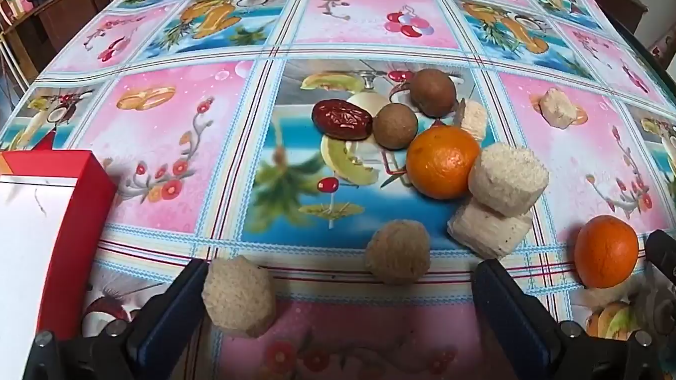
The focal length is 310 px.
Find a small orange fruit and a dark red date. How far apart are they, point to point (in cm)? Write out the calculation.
Small orange fruit: at (441, 155), depth ≈ 11.4 cm
Dark red date: at (339, 118), depth ≈ 14.4 cm
Gap across the image ≈ 4.4 cm
Depth gap = 14.4 − 11.4 = 3.0 cm
Straight-line distance = √(gap across the image² + depth gap²) = √(4.4² + 3.0²) = 5.3 cm
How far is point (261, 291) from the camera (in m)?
0.09
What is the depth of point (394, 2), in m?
0.25
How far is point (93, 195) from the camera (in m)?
0.11
